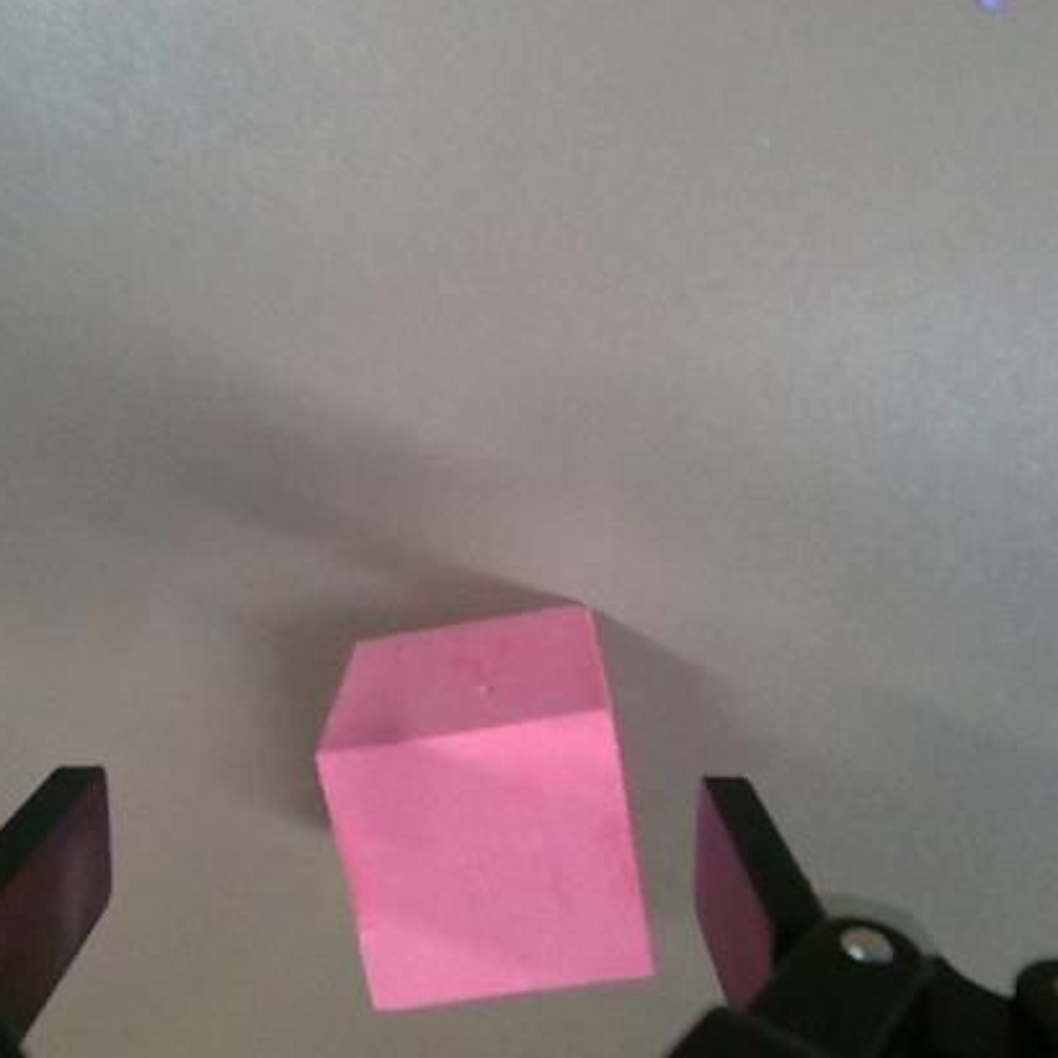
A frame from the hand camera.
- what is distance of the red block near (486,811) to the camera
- About 198 mm
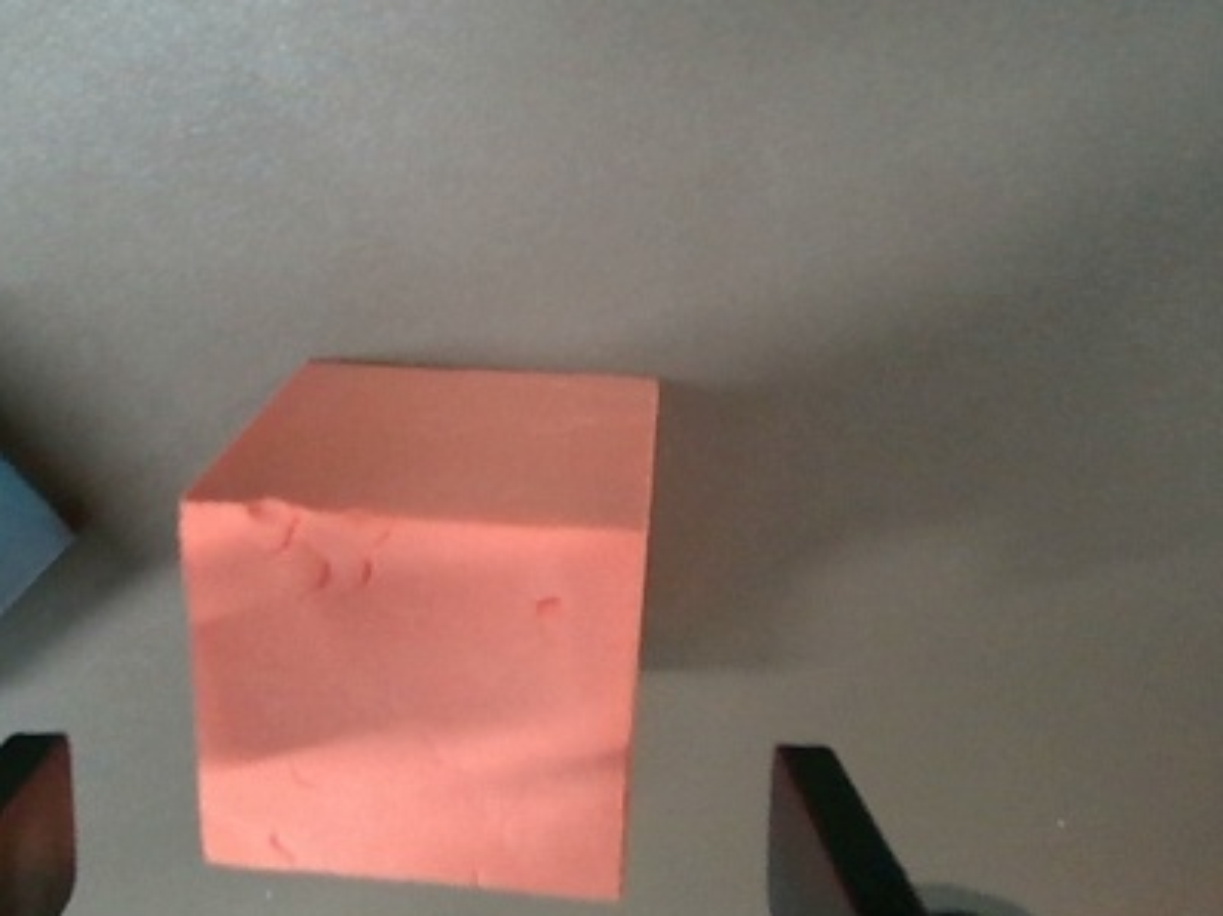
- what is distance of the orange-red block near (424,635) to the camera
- About 158 mm
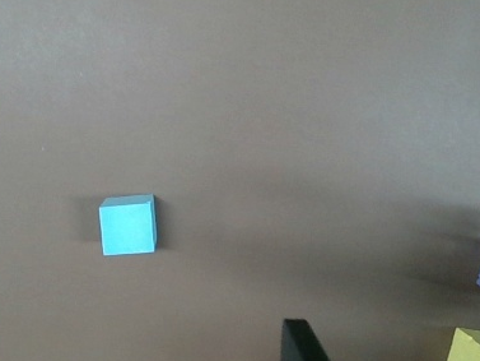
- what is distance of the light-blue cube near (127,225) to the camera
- About 584 mm
